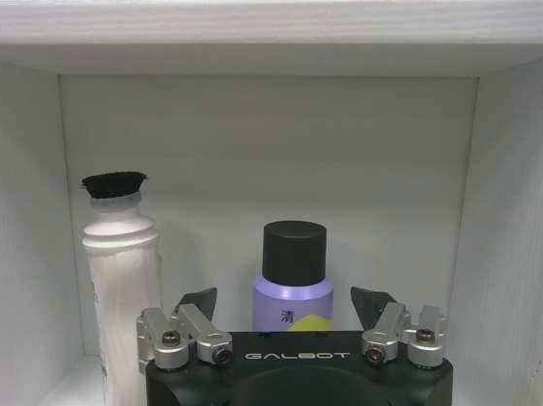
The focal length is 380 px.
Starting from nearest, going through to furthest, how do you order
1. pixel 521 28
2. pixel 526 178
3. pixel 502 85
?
pixel 521 28 → pixel 526 178 → pixel 502 85

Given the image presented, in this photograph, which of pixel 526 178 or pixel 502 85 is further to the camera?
pixel 502 85

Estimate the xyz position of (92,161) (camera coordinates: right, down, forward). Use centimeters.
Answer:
(-12.0, -2.8, 25.2)

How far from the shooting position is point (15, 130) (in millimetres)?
208

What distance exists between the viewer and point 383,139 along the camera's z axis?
0.770ft

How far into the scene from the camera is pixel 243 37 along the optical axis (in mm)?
151

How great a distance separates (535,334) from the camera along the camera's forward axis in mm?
158

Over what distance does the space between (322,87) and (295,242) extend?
10.0 centimetres

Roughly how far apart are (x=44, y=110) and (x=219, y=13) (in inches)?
5.75

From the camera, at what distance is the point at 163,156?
24.8 centimetres

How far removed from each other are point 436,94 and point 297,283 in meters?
0.14

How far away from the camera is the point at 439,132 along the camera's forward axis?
9.10 inches

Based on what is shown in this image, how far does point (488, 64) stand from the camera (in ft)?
0.60

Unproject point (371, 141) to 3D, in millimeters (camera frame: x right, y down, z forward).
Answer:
(61, -38, 236)

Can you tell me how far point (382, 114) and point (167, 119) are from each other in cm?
13.4

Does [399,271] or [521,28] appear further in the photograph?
[399,271]

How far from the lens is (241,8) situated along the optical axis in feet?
0.49

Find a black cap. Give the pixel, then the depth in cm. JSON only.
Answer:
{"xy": [294, 255], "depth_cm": 18.8}
